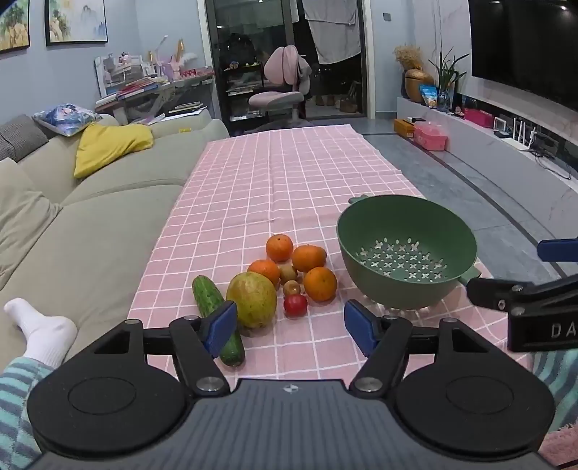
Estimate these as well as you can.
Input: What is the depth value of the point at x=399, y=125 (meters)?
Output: 2.206
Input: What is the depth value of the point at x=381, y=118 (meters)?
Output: 2.750
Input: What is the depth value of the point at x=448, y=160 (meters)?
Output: 1.692
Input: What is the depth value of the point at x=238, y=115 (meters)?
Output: 2.661
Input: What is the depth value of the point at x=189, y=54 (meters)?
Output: 2.142
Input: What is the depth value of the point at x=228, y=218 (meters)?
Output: 0.538
